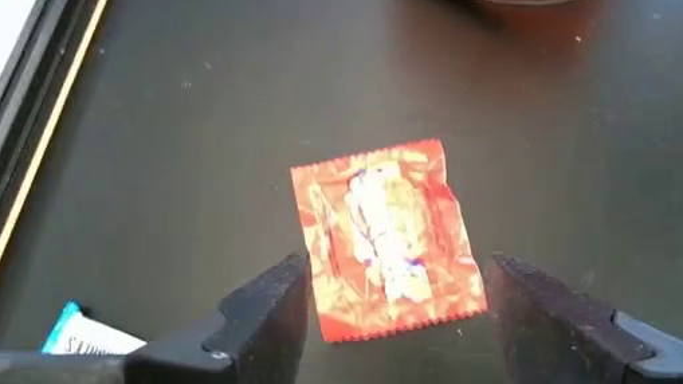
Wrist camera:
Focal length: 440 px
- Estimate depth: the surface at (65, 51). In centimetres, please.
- ~25.4cm.
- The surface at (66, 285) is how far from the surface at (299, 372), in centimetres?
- ~12.5cm.
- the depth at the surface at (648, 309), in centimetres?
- ~18.5cm.
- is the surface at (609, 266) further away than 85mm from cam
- Yes.
